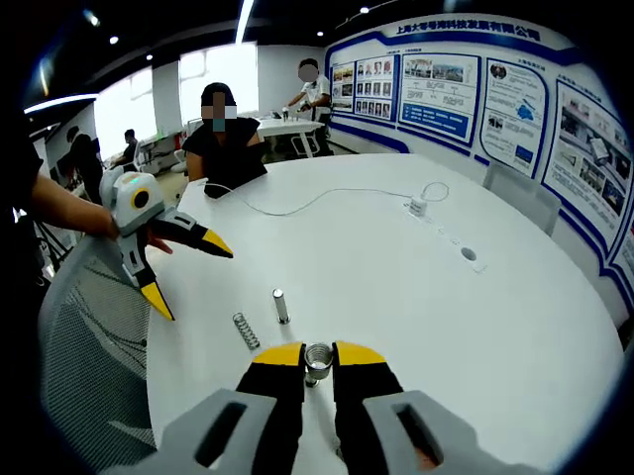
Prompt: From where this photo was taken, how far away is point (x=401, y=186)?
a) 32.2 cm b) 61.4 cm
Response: b) 61.4 cm

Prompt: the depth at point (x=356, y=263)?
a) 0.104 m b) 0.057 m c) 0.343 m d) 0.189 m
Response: c) 0.343 m

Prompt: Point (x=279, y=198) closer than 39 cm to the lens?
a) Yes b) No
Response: b) No

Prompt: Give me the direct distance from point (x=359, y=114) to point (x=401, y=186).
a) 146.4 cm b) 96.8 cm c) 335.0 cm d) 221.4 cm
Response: c) 335.0 cm

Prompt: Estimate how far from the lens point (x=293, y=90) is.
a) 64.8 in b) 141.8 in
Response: b) 141.8 in

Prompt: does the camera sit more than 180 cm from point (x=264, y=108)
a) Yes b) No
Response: a) Yes

